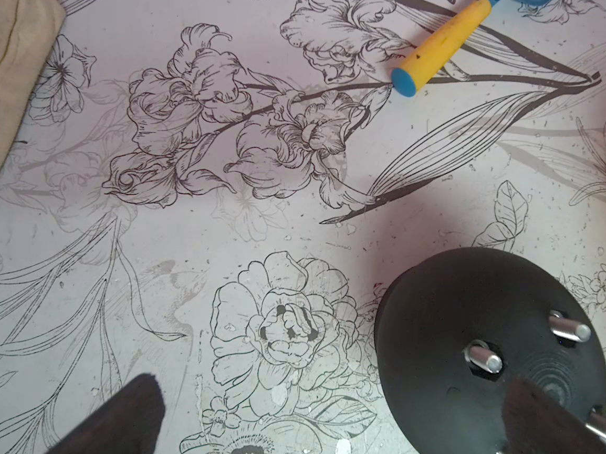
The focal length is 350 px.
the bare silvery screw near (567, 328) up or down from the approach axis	down
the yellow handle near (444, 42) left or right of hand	right
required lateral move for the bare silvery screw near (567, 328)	right
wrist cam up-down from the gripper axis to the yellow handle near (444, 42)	0.065 metres up
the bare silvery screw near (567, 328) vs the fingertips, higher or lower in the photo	higher
